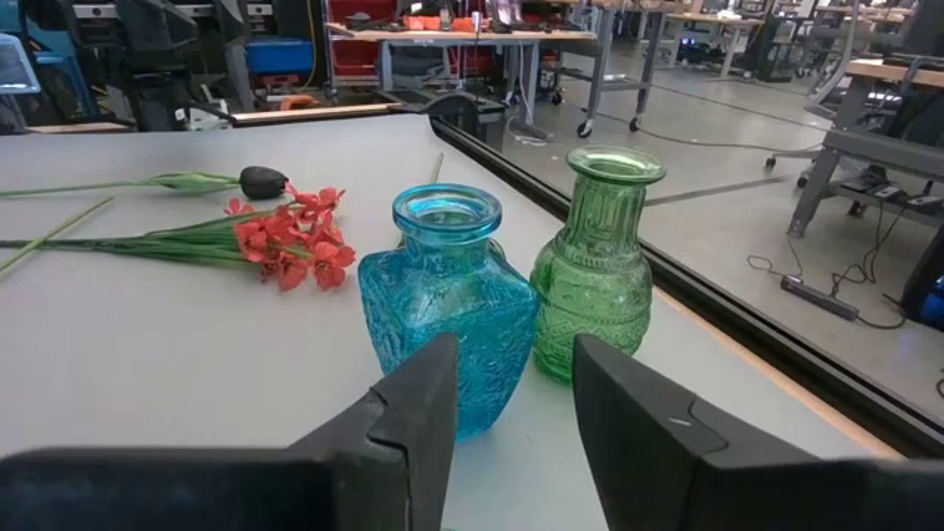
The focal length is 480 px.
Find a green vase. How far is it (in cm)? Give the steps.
Location: (592, 278)
Endpoints: (538, 259), (649, 271)
Size in pixels = sqrt((649 - 538)**2 + (271 - 259)**2) = 112 px
Real size ~ 6.2 cm
Distance = focal length * real size / size in pixels = 480 * 6.2 / 112 = 26.6 cm
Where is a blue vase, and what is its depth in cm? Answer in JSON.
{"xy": [440, 285], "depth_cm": 19.8}
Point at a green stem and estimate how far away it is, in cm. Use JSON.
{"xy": [74, 220], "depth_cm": 43.6}
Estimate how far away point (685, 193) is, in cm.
306.4
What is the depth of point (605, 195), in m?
0.24
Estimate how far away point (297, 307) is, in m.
0.35
